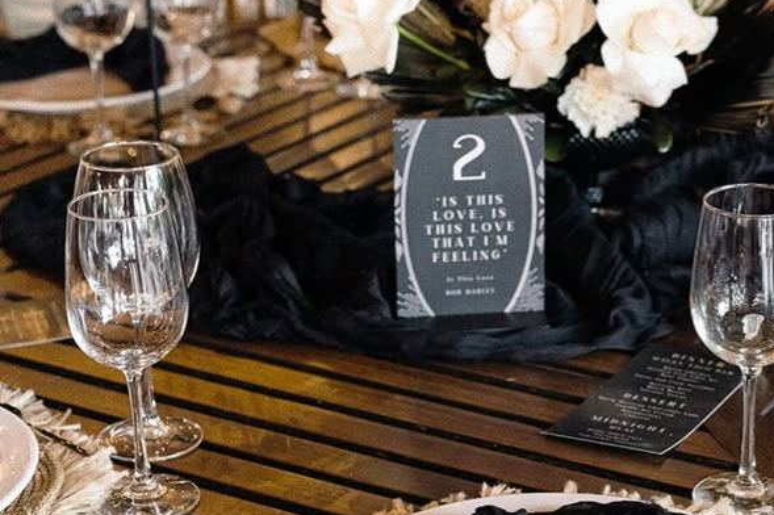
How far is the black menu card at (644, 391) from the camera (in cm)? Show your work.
Opposite edges: (549, 432), (740, 376)
Actual size ≈ 15.0 cm
Size in the image = sqrt((740 - 549)^2 + (432 - 376)^2) = 199 px
Focal length ≈ 1770 px
Depth = focal length * actual size / size in the image = 1770 * 15.0 / 199 = 133.4 cm
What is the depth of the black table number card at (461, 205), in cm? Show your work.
Opposite edges: (473, 116), (472, 317)
Actual size ≈ 16.6 cm
Size in the image = sqrt((473 - 472)^2 + (317 - 116)^2) = 201 px
Depth = focal length * actual size / size in the image = 1770 * 16.6 / 201 = 146.2 cm
